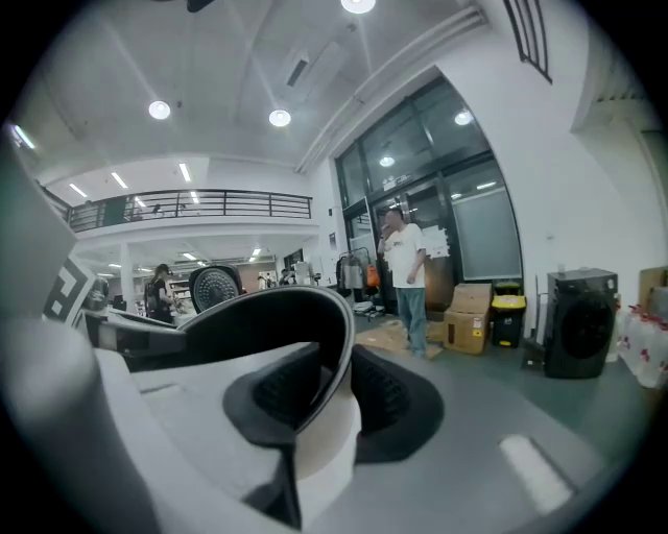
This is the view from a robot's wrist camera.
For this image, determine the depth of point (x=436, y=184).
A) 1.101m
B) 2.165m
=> B
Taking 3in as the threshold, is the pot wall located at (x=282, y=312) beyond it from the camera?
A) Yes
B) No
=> A
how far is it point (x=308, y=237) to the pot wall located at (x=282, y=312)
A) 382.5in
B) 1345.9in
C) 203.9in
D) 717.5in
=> C
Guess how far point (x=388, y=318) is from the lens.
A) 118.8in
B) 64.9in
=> A
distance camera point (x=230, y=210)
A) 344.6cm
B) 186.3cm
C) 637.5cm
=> A
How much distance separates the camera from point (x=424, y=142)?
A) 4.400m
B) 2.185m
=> B
